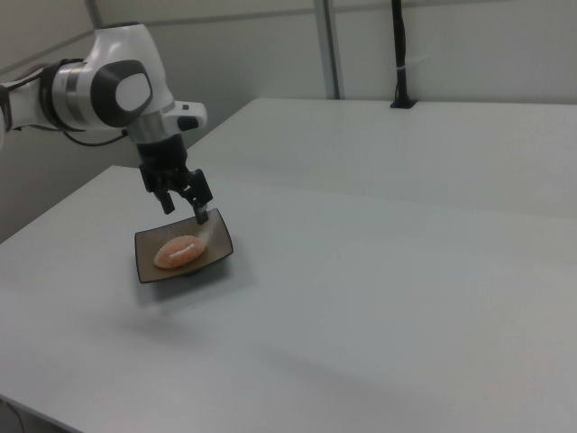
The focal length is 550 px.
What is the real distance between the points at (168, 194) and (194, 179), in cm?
12.8
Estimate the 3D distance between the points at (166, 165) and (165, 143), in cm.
3.6
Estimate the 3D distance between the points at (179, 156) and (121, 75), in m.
0.187
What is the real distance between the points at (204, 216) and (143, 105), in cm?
23.3
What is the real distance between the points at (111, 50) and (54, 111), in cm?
11.8
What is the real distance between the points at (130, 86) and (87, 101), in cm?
6.3
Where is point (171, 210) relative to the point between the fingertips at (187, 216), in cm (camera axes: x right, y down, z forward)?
-3.4, -1.2, 2.6
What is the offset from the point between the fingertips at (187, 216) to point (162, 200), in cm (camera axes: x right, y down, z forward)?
-4.6, -3.0, 0.5
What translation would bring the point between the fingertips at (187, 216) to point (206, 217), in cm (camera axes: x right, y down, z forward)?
4.0, 0.2, -3.9
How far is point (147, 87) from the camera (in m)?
0.805
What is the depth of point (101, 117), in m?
0.757
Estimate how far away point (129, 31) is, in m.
0.794
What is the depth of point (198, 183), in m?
0.917
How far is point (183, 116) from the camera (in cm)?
87.1
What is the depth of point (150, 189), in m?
1.006
